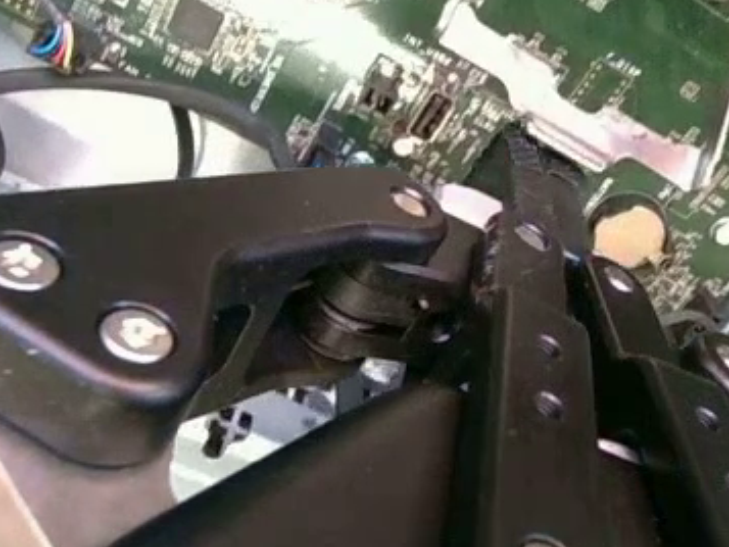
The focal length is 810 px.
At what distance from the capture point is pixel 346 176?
11.2cm

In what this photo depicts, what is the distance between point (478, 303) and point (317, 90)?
0.376ft

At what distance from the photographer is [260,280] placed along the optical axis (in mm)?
93

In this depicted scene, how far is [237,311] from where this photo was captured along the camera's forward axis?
0.321 feet

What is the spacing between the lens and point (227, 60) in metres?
0.200

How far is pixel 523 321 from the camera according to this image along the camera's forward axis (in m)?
0.094

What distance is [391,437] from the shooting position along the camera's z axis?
0.078 m

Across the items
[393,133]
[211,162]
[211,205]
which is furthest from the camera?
[211,162]

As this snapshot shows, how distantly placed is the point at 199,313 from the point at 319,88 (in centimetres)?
13.3

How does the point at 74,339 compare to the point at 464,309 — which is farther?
the point at 464,309

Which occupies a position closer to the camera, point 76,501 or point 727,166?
point 76,501

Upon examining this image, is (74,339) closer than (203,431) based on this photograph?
Yes

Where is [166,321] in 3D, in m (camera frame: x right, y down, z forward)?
(-0.017, 0.004, 0.075)

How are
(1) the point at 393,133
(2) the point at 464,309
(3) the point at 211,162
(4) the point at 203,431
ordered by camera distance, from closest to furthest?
(2) the point at 464,309 → (4) the point at 203,431 → (1) the point at 393,133 → (3) the point at 211,162

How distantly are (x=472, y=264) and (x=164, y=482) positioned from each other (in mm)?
59

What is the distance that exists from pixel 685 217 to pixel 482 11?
80 millimetres

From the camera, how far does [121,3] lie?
0.641ft

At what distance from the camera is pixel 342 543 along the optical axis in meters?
0.066

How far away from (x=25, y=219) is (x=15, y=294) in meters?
0.011

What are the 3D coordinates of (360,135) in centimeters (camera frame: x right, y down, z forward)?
(-0.1, -3.5, 20.8)

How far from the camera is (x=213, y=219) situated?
3.60 inches

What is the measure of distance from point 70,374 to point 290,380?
0.042 meters

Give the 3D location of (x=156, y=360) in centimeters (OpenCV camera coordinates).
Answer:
(-1.7, 0.7, 7.1)
